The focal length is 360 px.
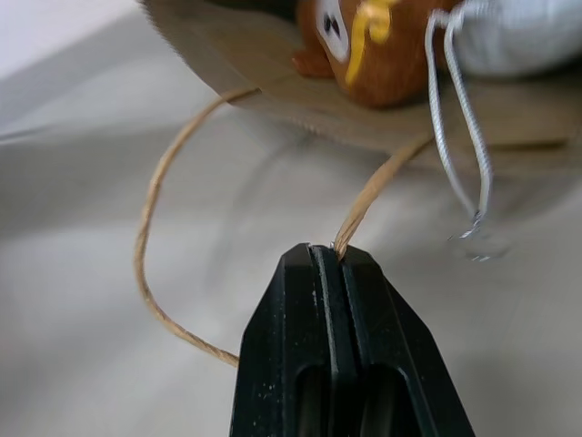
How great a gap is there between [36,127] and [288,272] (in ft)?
0.926

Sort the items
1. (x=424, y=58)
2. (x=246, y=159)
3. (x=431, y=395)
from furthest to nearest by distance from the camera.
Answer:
(x=246, y=159)
(x=424, y=58)
(x=431, y=395)

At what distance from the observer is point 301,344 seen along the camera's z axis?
0.193ft

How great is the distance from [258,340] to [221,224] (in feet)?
0.398

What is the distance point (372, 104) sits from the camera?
0.465 ft

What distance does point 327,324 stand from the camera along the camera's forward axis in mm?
64

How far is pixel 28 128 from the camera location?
271 millimetres

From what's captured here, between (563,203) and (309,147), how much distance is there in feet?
0.368

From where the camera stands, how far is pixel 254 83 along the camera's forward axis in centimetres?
16.0

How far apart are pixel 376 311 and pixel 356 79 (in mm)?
100

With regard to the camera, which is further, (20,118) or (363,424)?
(20,118)

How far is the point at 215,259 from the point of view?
0.555 feet

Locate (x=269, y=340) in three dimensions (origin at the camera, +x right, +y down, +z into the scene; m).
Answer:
(-0.003, 0.021, 0.062)

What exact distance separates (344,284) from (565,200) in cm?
11.7

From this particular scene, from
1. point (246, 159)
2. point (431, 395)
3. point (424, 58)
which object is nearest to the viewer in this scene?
point (431, 395)

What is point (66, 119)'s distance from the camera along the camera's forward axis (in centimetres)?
26.2

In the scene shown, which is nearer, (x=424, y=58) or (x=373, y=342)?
(x=373, y=342)

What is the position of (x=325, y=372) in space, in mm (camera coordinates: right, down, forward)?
(6, 24, 56)

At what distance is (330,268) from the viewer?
0.077m

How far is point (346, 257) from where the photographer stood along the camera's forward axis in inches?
3.15

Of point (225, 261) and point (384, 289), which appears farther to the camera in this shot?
point (225, 261)

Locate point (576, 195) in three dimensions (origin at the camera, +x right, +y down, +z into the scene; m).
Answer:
(0.112, -0.009, 0.137)
